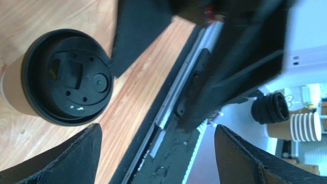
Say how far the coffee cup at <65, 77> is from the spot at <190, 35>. 41.2 centimeters
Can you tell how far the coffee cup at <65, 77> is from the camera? 21.9 centimeters
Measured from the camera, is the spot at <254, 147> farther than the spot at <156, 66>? No
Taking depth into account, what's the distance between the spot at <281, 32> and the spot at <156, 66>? 34.6 centimeters
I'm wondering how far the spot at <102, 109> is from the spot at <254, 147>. 17.3 centimeters
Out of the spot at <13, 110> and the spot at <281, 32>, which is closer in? The spot at <281, 32>
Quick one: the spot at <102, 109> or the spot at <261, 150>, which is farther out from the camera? The spot at <102, 109>
